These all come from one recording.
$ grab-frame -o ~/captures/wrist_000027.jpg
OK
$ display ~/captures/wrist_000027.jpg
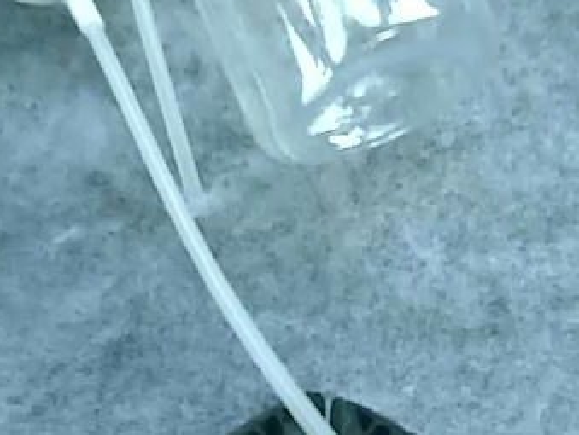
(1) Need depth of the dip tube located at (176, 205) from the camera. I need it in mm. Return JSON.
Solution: {"result_mm": 144}
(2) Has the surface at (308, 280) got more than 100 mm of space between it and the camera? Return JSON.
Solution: {"result": true}
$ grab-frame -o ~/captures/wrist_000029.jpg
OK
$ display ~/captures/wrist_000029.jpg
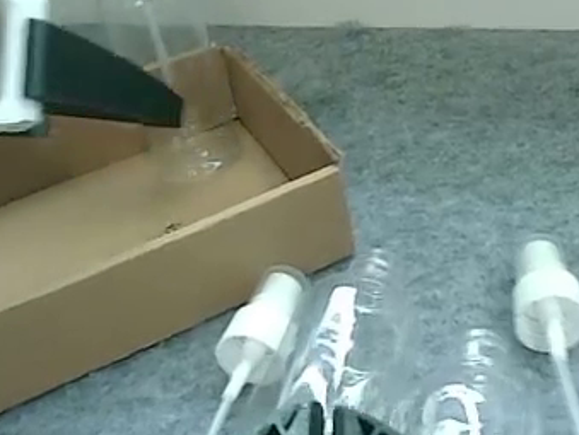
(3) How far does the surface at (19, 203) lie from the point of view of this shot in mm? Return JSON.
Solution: {"result_mm": 391}
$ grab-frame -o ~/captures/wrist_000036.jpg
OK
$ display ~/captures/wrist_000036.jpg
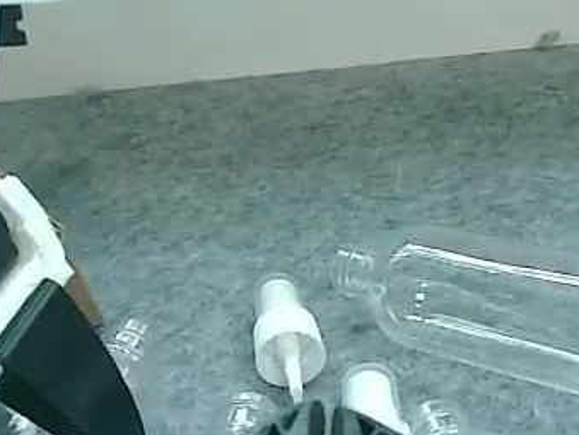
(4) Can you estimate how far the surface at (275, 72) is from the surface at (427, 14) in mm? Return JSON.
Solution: {"result_mm": 94}
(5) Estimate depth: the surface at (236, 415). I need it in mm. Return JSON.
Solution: {"result_mm": 252}
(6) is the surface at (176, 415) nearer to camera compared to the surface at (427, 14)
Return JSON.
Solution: {"result": true}
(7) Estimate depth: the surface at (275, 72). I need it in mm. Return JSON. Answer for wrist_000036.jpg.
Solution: {"result_mm": 456}
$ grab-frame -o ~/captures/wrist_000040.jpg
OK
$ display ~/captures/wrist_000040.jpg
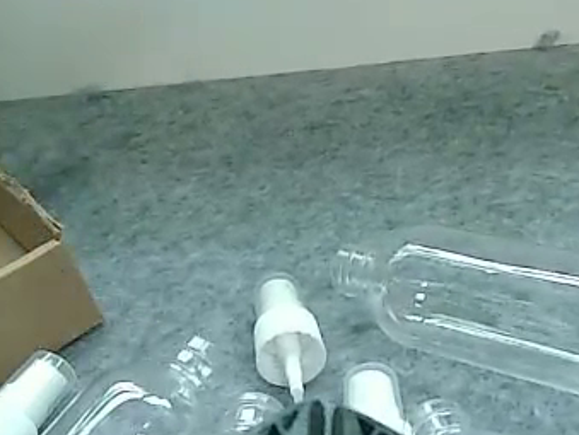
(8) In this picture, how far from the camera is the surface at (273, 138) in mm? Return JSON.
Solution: {"result_mm": 394}
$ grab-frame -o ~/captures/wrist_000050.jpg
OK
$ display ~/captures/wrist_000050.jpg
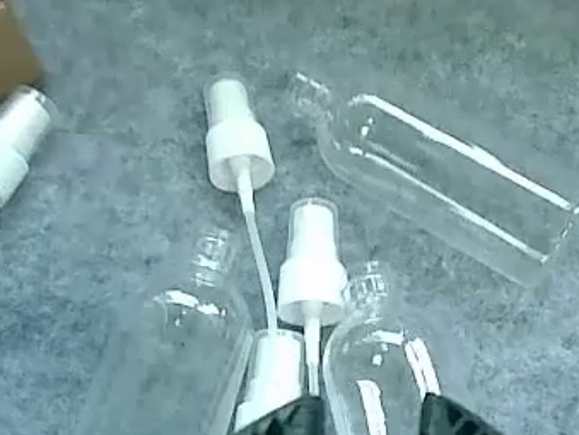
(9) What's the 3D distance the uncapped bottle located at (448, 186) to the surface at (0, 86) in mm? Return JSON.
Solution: {"result_mm": 169}
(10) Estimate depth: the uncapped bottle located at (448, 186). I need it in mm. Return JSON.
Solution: {"result_mm": 283}
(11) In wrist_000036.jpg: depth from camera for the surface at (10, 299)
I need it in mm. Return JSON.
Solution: {"result_mm": 182}
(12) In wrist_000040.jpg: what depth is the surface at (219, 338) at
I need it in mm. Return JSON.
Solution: {"result_mm": 285}
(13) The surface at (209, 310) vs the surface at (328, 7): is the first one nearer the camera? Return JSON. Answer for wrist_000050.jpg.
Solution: {"result": true}
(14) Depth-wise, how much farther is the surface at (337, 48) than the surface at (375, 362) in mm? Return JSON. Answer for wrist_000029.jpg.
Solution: {"result_mm": 207}
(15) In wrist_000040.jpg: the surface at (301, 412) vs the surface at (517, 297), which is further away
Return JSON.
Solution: {"result": "surface at (517, 297)"}
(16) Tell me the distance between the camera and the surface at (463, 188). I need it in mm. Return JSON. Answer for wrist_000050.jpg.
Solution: {"result_mm": 283}
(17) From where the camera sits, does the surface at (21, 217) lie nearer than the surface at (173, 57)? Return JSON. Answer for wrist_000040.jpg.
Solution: {"result": true}
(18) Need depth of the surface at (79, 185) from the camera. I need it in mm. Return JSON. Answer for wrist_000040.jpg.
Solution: {"result_mm": 402}
